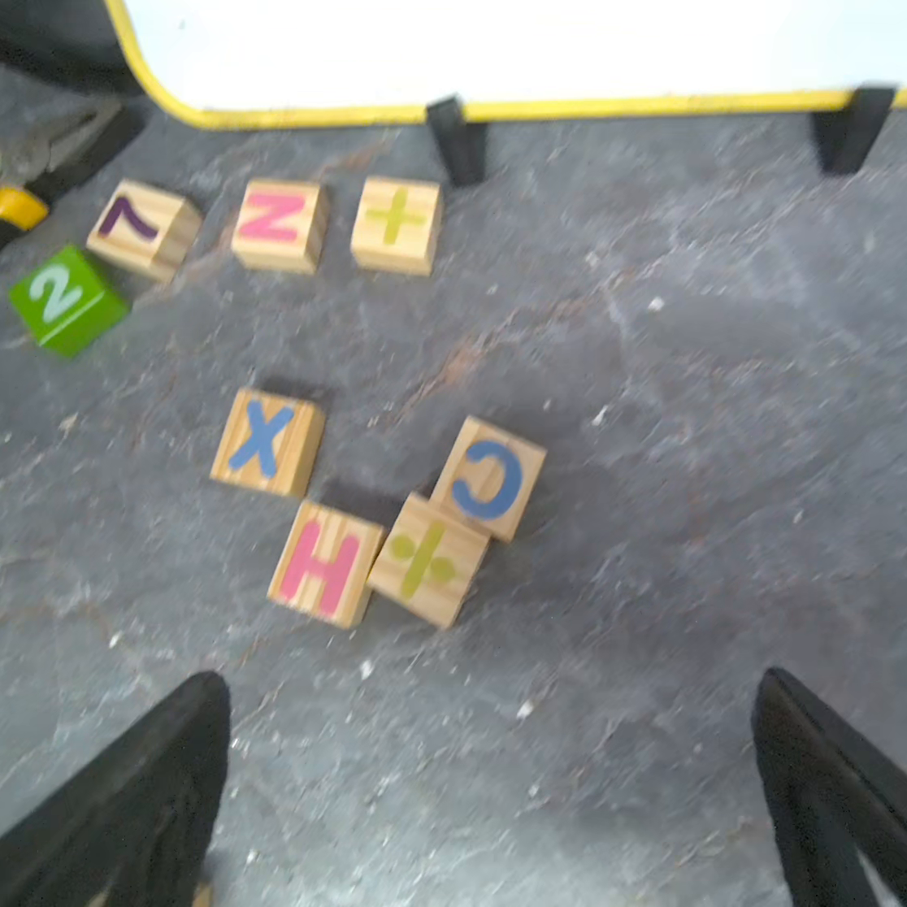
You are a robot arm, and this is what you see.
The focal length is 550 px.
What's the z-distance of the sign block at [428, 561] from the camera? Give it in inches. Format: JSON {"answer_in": 6.9}
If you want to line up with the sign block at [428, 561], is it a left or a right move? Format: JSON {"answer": "left"}
